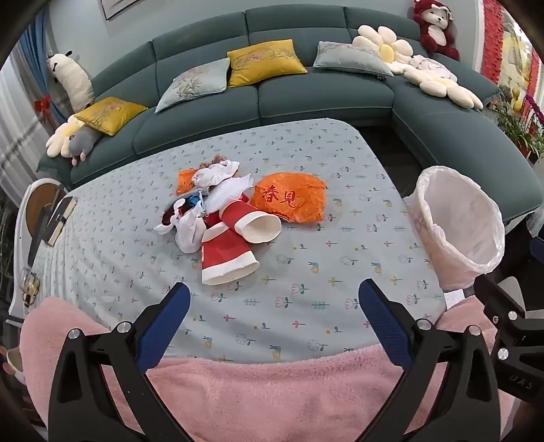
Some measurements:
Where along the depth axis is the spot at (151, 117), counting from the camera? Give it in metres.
0.954 metres.
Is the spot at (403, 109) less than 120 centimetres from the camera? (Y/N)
Y.
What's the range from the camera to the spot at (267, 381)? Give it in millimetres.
209 millimetres.
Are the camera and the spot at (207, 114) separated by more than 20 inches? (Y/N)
Y.
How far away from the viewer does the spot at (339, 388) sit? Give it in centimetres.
18.7 centimetres.
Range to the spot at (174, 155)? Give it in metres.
0.564 metres.
